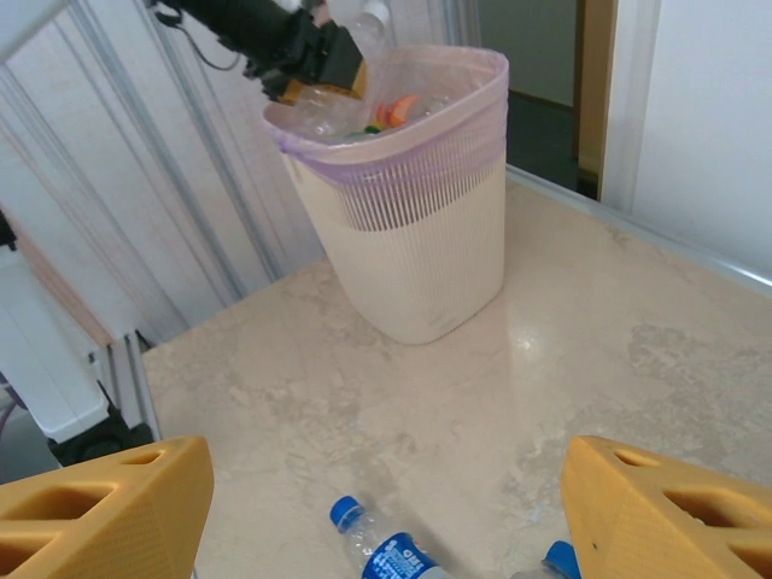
**Could the fingertips reach the blue cap near column 346, row 509 only by traveling more than 200 mm in a straight line?
A: Yes
B: No**
A

**The bin near column 403, row 204 won't move. To reach it, does the blue cap near column 346, row 509 go up or down in the image?
A: up
B: down**
A

**Tell me: right or left, which direction moves the gripper away from the bin near column 403, row 204?
A: left
B: right**
A

